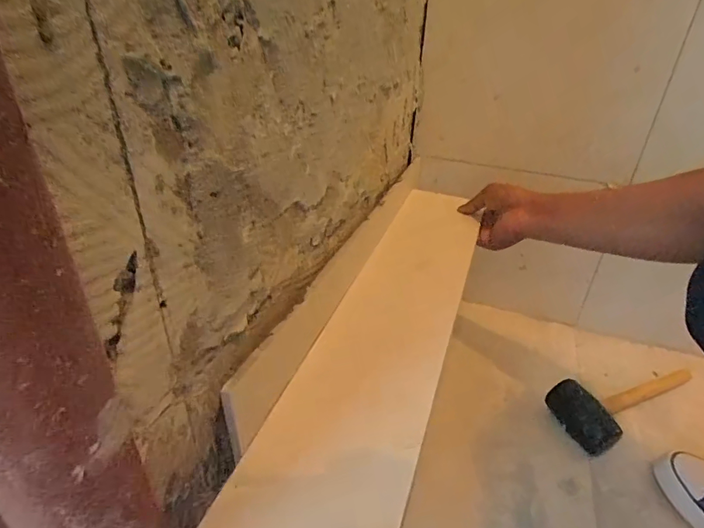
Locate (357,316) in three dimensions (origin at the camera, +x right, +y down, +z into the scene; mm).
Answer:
(7, 57, 458)

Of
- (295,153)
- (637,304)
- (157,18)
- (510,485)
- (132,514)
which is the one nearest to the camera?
(157,18)

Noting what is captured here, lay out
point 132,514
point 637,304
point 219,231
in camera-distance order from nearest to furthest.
point 132,514 → point 219,231 → point 637,304

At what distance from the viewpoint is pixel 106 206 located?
197 millimetres

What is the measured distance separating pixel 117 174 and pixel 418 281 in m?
0.365

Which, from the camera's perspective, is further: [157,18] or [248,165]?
[248,165]

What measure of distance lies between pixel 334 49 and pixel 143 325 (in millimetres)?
293

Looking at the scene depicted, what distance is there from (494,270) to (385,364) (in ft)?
1.505

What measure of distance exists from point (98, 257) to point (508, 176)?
675 millimetres

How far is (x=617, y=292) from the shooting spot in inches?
28.78

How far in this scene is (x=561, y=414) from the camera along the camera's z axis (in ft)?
1.938

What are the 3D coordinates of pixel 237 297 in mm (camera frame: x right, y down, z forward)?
(-84, 25, 316)

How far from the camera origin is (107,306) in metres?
0.211

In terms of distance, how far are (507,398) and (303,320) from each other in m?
0.387

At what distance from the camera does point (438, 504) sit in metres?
0.499

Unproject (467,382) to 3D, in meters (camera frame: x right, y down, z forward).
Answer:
(0.182, 0.186, 0.654)

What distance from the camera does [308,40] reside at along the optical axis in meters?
0.334

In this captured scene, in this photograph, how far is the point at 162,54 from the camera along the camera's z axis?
0.208 meters

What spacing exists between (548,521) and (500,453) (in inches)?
3.64

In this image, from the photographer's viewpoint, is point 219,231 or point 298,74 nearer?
point 219,231

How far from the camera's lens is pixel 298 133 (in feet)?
1.160

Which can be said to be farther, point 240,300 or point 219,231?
point 240,300

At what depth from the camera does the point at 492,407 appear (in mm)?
625
